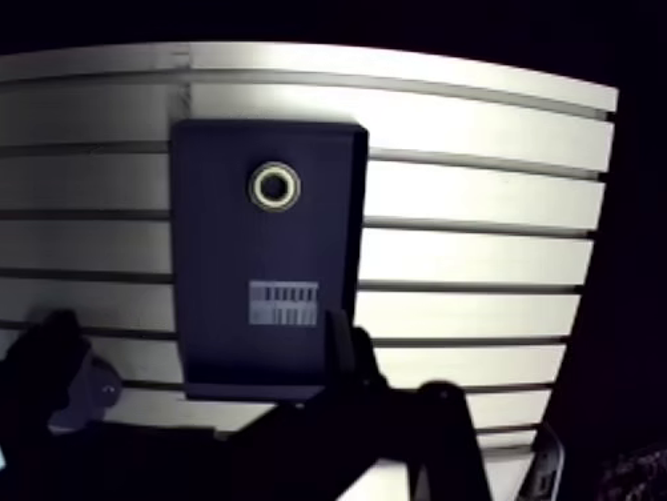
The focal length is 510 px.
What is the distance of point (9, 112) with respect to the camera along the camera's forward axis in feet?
1.023

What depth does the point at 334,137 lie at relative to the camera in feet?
1.118

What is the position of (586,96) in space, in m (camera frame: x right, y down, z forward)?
(0.199, -0.120, 0.350)

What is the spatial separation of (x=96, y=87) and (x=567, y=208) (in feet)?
1.206

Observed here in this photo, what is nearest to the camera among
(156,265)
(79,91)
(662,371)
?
(79,91)

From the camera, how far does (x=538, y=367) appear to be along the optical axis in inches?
17.02

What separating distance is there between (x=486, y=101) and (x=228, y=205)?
7.85 inches

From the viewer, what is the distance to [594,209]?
383mm

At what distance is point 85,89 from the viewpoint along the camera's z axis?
315 mm

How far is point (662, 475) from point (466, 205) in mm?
2120

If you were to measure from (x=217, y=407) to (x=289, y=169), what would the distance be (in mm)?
215

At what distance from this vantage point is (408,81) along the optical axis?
1.124ft

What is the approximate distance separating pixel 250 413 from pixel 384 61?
0.991ft

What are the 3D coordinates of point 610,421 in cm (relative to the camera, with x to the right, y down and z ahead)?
(112.6, 67.0, 174.9)

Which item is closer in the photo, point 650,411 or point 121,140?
point 121,140

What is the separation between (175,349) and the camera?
39.1 centimetres

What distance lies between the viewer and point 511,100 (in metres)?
0.354

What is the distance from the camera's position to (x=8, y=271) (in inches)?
14.11

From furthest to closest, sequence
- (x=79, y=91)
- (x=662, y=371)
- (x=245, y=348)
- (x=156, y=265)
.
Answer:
(x=662, y=371) → (x=245, y=348) → (x=156, y=265) → (x=79, y=91)

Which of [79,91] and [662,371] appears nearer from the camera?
[79,91]

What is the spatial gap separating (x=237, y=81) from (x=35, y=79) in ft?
0.499

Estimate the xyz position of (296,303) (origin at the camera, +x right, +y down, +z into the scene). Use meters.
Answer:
(-0.028, 0.039, 0.379)

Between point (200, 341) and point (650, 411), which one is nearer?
point (200, 341)
